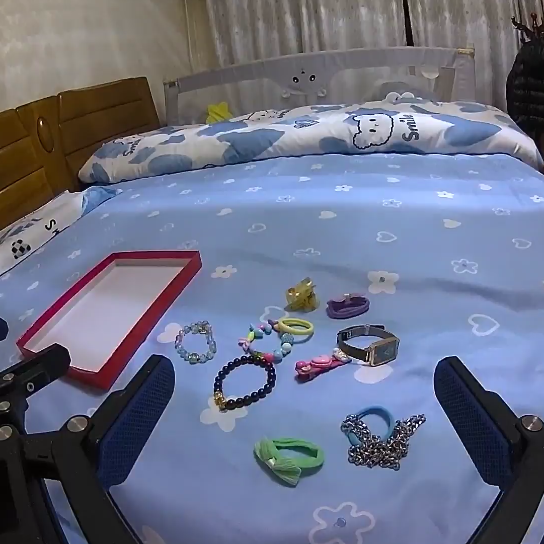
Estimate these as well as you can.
Tapping the tray near (x=104, y=316) on its right edge sends it which way, toward the centre or away from the centre of the image?
1. away from the centre
2. toward the centre
Answer: 1
If the camera were level and pointing due south, would the watch near (x=381, y=350) be toward the east or west?
1. west
2. east
Answer: 1
